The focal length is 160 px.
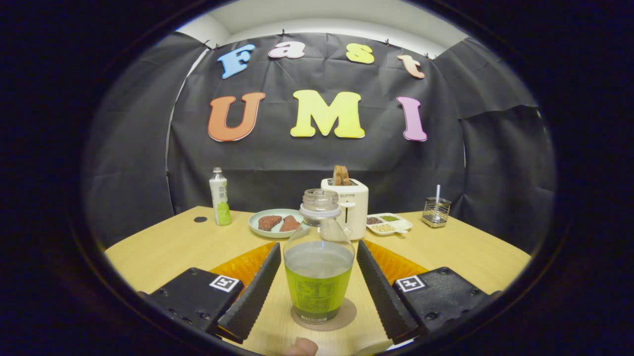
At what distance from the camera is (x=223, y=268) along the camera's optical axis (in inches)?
3.22

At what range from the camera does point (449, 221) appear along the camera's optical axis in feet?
1.45

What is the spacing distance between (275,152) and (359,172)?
0.39m

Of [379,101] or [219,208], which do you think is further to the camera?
[379,101]

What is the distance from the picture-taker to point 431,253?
0.911 ft

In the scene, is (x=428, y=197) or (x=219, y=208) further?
(x=428, y=197)

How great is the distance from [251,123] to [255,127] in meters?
0.03

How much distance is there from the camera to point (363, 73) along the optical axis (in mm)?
686

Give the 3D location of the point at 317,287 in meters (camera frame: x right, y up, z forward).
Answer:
(-0.003, -0.101, 0.104)

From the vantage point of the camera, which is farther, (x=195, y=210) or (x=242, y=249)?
(x=195, y=210)

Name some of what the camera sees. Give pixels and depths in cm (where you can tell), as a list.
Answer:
- small black disc (200, 219): 44.6 cm
- wooden table (163, 247)
- round brown coaster (346, 316)
- divided snack tray (389, 223): 47.0 cm
- pale green plate (254, 226): 44.0 cm
- white toaster (352, 202): 37.3 cm

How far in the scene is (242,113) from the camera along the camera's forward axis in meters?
0.65

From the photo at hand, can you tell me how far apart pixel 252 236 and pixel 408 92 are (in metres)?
1.10

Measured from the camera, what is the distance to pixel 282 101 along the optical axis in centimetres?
66.7

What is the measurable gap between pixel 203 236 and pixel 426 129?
3.660 ft

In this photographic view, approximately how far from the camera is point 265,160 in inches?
26.14

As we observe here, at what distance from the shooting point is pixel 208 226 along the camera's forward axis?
40.5cm

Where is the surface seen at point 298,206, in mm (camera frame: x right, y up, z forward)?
(-101, -125, 683)
